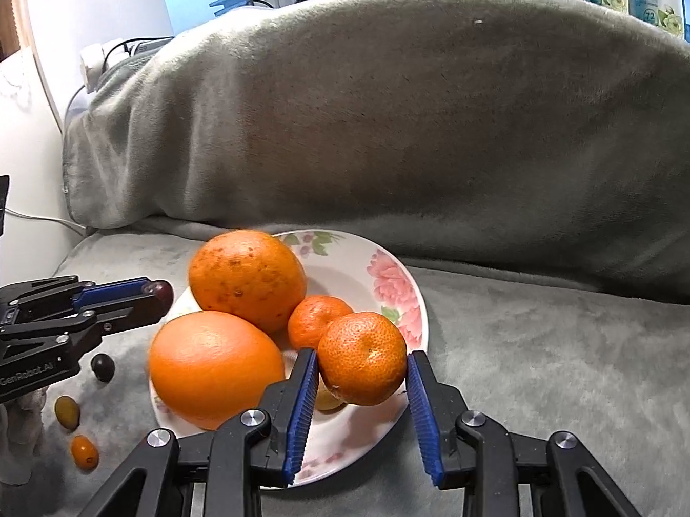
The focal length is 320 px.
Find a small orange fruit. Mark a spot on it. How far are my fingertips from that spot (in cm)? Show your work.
Where the fingertips would meet: at (361, 365), depth ≈ 12.9 cm
Small orange fruit: at (363, 351), depth ≈ 11.1 cm
Forward = object depth - fingertip depth = 11.1 - 12.9 = -1.8 cm
Right of the fingertips ≈ 0.0 cm
Down from the fingertips ≈ -1.0 cm
Distance = √(forward² + right² + down²) = √((-1.8)² + 0.0² + (-1.0)²) = 2.1 cm
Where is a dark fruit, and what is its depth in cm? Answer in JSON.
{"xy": [101, 363], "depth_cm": 19.5}
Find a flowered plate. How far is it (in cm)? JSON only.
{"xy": [349, 268], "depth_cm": 21.7}
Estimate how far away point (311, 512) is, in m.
0.128
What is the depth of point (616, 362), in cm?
14.8
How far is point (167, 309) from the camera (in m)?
0.169
